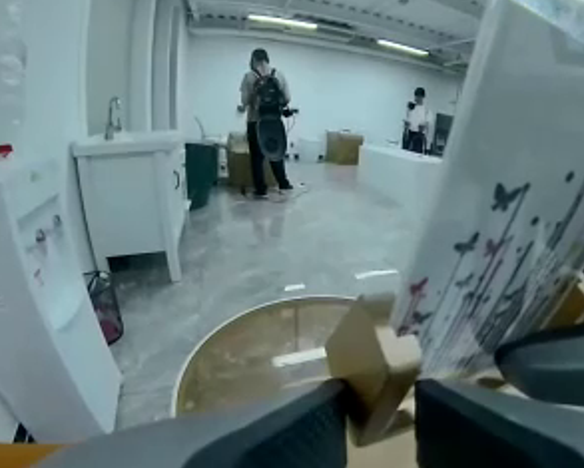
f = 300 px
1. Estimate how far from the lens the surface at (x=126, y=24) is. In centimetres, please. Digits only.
249.1
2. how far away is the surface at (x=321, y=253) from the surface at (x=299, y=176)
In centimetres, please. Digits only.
264.7
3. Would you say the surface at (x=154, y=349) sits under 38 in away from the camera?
No
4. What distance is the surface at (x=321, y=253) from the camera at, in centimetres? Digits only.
208.3
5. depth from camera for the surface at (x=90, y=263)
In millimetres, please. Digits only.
1597
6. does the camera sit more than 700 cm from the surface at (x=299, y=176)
No
